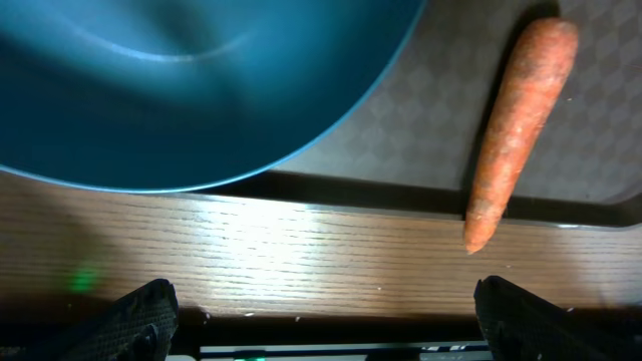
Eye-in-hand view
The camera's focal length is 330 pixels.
With the gripper at the image centre, which of its sides is less likely to bump the carrot, right or left? left
If you covered the right half of this photo with your hand, would most of the carrot still be visible? no
